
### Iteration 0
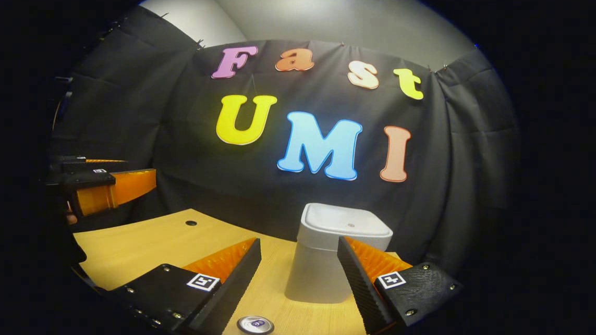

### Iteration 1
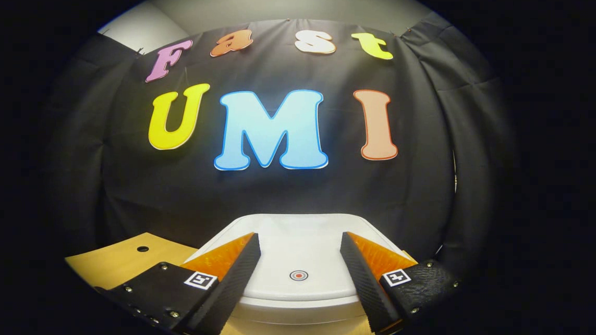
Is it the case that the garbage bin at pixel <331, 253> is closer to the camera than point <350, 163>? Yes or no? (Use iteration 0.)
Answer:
Yes.
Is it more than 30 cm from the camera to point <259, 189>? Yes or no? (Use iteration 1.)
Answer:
Yes.
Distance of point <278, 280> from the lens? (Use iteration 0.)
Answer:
The scene depth at point <278, 280> is 39.6 cm.
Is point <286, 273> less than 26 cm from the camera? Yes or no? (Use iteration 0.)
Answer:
No.
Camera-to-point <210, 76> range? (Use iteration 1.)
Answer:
Point <210, 76> appears at a camera distance of 48.6 cm.
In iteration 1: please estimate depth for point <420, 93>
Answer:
From where the picture was taken, point <420, 93> is about 50.7 cm away.
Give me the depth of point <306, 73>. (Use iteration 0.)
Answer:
The depth of point <306, 73> is 69.1 cm.
